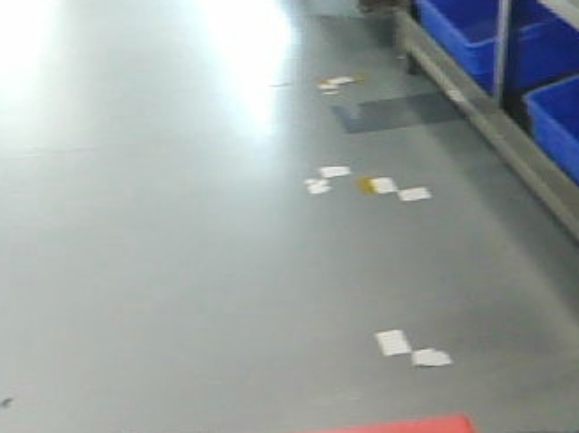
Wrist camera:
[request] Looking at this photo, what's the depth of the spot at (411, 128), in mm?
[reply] 2306
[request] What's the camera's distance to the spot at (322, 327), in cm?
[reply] 164.5
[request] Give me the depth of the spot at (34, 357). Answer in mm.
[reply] 1621
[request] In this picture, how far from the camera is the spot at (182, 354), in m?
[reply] 1.604
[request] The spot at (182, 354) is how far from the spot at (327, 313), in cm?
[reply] 28.8
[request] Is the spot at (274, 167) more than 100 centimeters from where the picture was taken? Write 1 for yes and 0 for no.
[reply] 1
